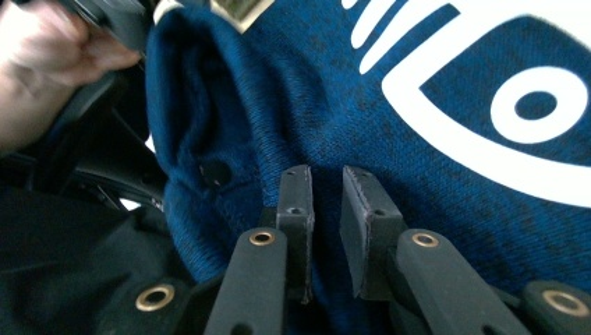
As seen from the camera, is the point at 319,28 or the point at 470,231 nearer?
the point at 470,231

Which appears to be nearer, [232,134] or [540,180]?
[540,180]

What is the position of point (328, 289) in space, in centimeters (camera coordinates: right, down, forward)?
(1.1, 4.2, 10.5)

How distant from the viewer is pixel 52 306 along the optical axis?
268 millimetres

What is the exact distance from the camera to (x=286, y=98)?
0.532 ft

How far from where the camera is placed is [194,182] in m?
0.15

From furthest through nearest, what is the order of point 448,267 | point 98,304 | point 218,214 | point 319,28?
point 98,304 > point 319,28 > point 218,214 > point 448,267

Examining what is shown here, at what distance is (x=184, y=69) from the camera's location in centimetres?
17.0

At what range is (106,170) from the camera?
450 millimetres

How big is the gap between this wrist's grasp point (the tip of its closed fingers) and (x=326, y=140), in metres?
0.03

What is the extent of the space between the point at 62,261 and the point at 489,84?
388 millimetres

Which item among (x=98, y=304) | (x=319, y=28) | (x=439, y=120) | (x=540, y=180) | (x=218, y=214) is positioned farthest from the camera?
(x=98, y=304)

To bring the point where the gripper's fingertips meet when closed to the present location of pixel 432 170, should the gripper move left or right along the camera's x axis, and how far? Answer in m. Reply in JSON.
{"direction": "right", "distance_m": 0.038}

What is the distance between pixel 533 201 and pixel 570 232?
11 mm

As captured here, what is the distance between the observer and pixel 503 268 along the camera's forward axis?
0.09m

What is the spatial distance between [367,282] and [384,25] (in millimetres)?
119

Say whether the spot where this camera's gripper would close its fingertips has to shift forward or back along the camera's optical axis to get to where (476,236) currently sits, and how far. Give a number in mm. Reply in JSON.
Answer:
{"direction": "back", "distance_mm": 20}

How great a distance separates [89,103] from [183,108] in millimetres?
296

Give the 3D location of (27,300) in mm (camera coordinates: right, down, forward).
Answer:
(-235, 117, 265)

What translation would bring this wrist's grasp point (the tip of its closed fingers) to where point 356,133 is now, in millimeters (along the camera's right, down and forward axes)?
(17, -21, 16)

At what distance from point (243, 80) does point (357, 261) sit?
11.5 cm

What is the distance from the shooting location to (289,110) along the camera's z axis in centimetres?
15.9

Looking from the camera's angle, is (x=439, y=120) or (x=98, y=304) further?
(x=98, y=304)

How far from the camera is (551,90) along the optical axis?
0.295 feet

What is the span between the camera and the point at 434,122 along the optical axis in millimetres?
110

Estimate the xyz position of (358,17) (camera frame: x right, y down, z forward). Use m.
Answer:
(0.034, -0.079, 0.159)

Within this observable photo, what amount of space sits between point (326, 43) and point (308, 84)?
0.084 ft
